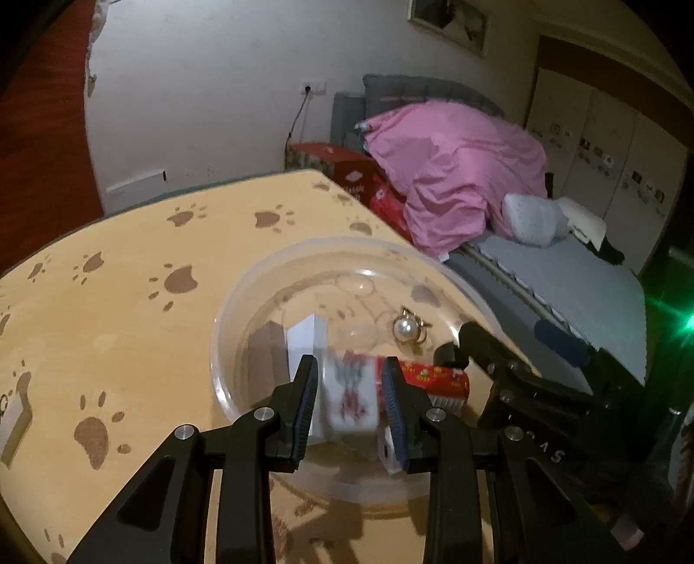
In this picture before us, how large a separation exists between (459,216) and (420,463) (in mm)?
1129

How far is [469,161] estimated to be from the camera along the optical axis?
0.942 m

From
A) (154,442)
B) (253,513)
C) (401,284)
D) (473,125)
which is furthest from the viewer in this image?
(473,125)

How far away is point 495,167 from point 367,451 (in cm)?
126.4

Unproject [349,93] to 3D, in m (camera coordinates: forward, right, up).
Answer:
(1.391, 0.010, 1.321)

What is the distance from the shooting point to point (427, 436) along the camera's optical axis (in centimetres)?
7.1

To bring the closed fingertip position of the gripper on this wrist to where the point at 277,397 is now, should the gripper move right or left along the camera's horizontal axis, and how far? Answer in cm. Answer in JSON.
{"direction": "left", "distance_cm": 2.4}

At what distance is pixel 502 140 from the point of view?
1121 millimetres

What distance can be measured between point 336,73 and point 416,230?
118.3cm

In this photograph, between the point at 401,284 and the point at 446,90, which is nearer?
the point at 401,284

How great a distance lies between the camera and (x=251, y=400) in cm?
15.3

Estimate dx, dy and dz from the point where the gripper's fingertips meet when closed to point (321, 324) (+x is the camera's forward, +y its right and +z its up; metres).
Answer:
(0.058, -0.018, 0.014)

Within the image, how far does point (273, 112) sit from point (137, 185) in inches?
36.11

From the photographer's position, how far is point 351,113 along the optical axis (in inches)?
56.52

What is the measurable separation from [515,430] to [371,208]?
1.476 m

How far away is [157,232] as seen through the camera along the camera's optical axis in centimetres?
28.5

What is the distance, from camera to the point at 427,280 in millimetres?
283

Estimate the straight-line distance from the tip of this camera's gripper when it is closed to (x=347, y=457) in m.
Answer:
0.072

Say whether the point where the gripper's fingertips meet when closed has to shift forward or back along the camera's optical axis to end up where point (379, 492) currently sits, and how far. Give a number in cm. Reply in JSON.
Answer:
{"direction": "back", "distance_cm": 2.2}

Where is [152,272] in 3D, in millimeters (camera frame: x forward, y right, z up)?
(236, -213, 25)

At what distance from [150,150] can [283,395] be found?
5.433 ft

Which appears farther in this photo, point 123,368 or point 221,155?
point 221,155

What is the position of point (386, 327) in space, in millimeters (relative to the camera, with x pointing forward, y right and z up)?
(232, 34, -28)

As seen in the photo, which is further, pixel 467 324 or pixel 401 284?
pixel 401 284

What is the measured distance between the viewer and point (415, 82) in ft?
4.413

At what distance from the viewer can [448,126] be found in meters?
1.092

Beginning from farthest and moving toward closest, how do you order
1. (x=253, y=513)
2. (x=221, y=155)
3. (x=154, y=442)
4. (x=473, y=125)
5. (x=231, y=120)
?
(x=221, y=155)
(x=231, y=120)
(x=473, y=125)
(x=154, y=442)
(x=253, y=513)
